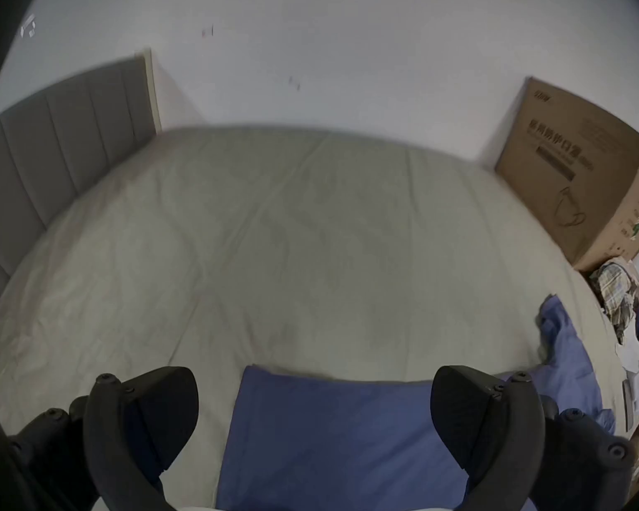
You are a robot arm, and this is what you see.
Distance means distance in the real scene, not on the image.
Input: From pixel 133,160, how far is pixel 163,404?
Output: 819 millimetres
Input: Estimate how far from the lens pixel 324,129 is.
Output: 788 millimetres
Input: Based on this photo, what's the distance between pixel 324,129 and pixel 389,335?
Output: 768 millimetres
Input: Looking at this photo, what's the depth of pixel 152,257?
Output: 304 millimetres
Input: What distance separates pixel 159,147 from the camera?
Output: 624 millimetres
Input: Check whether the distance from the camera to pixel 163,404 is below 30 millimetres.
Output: Nope
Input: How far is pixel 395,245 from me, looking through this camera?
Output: 381 millimetres
